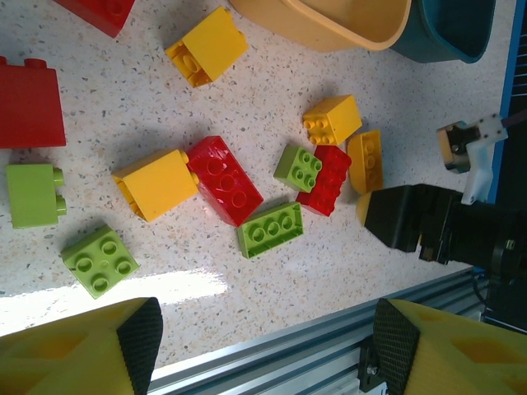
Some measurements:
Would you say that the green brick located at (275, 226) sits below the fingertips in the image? No.
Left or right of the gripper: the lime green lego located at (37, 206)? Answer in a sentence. Aligning the TCP with the lime green lego located at (37, 206) requires a shift to the left.
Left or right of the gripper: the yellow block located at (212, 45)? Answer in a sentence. Aligning the TCP with the yellow block located at (212, 45) requires a shift to the left.
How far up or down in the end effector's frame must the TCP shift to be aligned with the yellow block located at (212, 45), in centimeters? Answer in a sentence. In gripper coordinates, the vertical correction needed to align with the yellow block located at (212, 45) is 6.6 centimeters up.
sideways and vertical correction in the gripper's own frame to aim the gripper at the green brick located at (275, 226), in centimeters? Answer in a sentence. The in-plane displacement from the gripper axis to the green brick located at (275, 226) amounts to 0.6 centimeters right and 8.0 centimeters down.
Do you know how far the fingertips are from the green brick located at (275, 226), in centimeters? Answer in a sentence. The Euclidean distance from the gripper fingertips to the green brick located at (275, 226) is 19.2 centimeters.
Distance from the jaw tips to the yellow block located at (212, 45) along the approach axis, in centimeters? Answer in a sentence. The yellow block located at (212, 45) lies ahead of the gripper tips, along the gripper axis, by 15.8 centimeters.
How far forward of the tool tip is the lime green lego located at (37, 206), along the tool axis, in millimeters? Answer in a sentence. In the gripper's forward direction, the gap from the tips to the lime green lego located at (37, 206) measures 71 millimeters.
